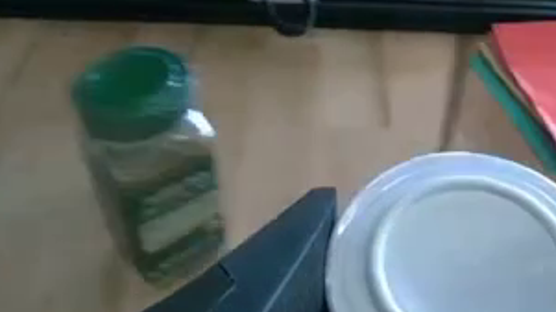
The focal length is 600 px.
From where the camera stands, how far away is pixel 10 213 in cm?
34.2

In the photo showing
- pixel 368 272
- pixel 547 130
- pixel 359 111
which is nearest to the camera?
pixel 368 272

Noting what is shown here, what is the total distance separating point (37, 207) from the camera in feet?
1.124

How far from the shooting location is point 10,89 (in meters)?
0.412

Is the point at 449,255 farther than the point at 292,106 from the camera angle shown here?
No

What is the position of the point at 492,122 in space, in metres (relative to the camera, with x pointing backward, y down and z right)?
(-0.373, -0.021, 0.139)

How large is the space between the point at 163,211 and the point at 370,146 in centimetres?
14.2

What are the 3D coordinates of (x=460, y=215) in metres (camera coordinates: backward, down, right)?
(-0.091, 0.009, 0.029)

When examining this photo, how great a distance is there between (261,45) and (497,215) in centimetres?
36.2

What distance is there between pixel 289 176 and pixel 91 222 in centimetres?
10.3

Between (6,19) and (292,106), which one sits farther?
(6,19)

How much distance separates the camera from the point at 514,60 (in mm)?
389

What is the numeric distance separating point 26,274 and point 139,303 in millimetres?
57

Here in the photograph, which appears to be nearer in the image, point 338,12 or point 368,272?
point 368,272

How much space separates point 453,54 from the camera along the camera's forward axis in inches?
16.77

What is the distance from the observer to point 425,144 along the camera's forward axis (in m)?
0.360

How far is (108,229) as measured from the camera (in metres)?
0.327

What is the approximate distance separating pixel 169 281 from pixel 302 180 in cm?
9.0

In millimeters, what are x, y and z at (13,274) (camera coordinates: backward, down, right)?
(-315, 54, -120)

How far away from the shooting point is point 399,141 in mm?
364

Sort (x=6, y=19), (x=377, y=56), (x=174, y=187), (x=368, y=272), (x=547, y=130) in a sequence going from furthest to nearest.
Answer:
(x=6, y=19), (x=377, y=56), (x=547, y=130), (x=174, y=187), (x=368, y=272)

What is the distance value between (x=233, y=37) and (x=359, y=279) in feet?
1.235

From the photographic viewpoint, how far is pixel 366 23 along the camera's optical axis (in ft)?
1.469
